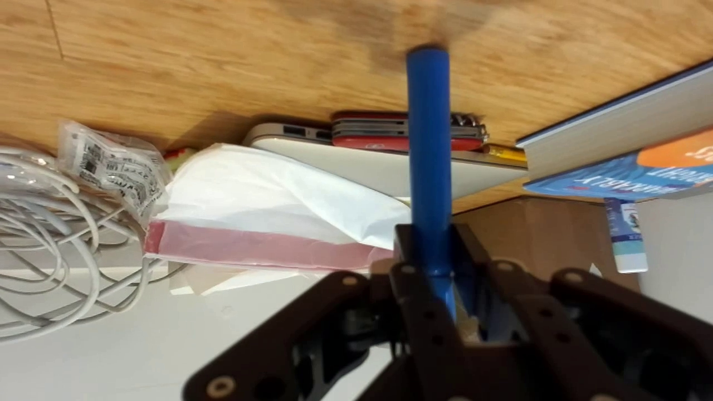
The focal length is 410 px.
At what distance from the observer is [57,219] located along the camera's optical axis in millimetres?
278

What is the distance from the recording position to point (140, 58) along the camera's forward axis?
160 millimetres

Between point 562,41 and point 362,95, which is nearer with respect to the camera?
point 562,41

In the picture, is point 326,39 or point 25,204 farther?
point 25,204

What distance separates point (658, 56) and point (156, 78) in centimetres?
22.0

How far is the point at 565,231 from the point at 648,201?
164mm

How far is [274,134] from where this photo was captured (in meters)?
0.21

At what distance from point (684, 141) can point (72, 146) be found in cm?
31.7

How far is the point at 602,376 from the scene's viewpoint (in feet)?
0.24

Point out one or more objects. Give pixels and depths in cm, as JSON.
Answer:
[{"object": "marker", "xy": [429, 140], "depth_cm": 15.8}]

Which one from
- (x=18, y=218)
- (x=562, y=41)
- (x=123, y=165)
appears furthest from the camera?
(x=18, y=218)

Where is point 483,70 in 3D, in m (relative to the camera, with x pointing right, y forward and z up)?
(0.056, 0.184, 0.060)

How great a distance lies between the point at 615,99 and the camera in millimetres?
222

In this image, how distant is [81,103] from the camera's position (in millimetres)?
193

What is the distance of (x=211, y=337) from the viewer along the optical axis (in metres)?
0.43

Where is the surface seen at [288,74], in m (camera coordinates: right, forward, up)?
(-0.030, 0.177, 0.056)

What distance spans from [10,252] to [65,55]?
0.25m

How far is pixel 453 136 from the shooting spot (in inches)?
8.90
